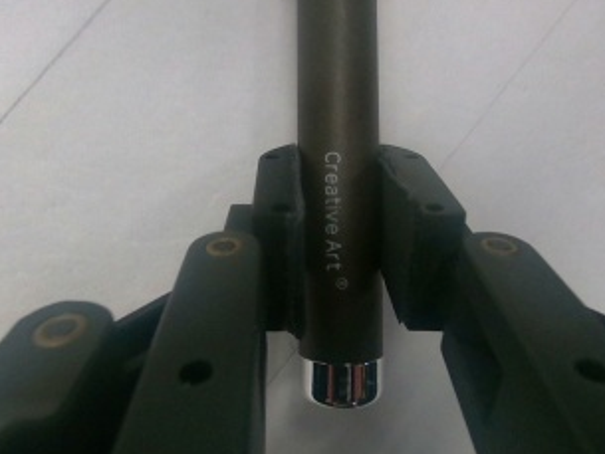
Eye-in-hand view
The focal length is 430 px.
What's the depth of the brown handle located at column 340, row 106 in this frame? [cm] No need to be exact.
9 cm.
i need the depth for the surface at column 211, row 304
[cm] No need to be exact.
7 cm.
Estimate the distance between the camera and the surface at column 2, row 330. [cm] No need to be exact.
11 cm.
